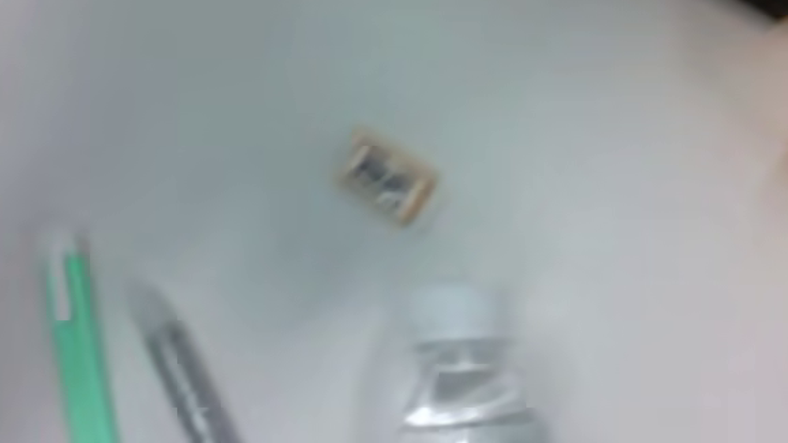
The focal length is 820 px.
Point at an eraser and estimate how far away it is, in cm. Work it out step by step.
Pixel: (387, 176)
Opposite edges: (348, 158), (427, 202)
Span in the image = √((427 − 348)² + (202 − 158)²) = 90 px
Real span ≈ 3.6 cm
Depth = focal length × real span / span in the image = 820 × 3.6 / 90 = 32.8 cm
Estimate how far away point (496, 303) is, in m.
0.303
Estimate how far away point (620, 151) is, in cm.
31.6
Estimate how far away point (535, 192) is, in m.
0.314
